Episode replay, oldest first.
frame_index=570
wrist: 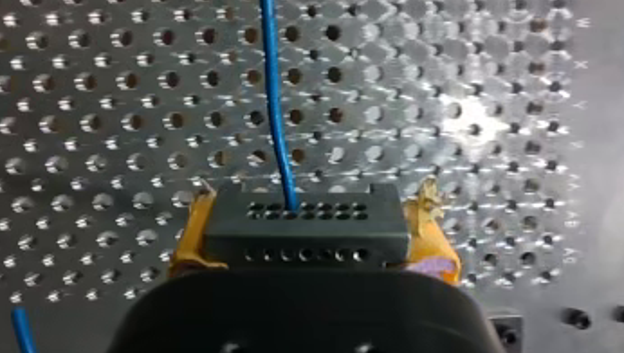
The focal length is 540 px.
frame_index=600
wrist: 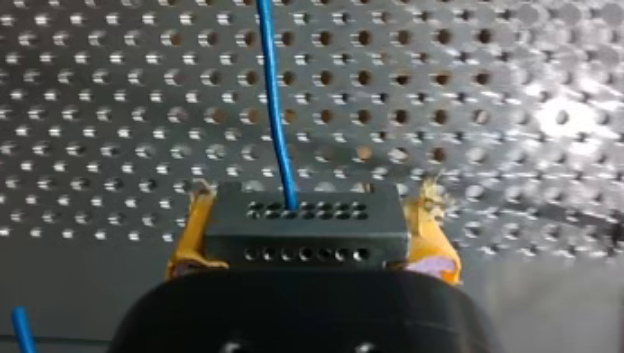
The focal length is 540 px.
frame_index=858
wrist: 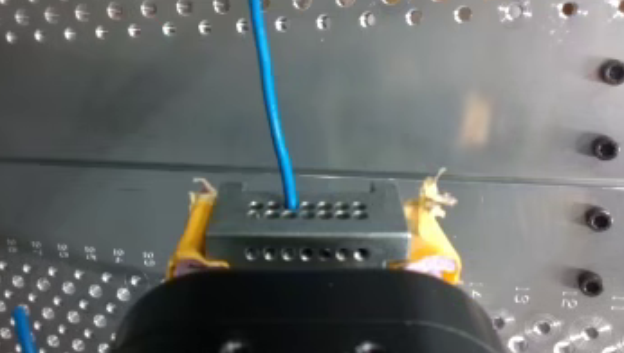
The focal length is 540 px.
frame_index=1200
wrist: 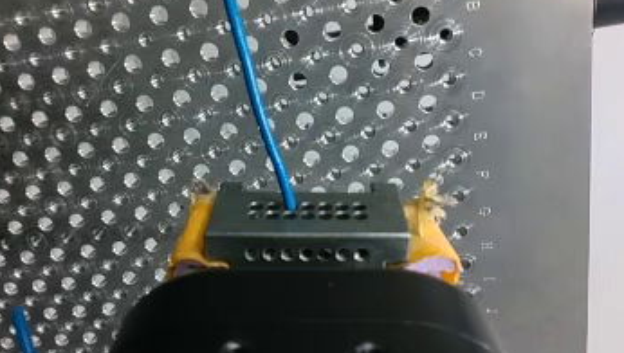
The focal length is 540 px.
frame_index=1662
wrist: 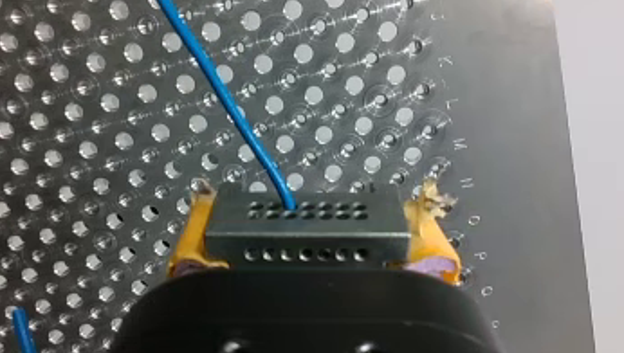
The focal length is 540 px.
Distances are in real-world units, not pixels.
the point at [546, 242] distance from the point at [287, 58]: 157 mm
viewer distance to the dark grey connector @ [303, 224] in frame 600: 115 mm
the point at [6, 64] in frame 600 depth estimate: 298 mm
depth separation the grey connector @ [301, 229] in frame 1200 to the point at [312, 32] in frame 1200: 140 mm
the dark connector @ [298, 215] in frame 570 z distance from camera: 117 mm
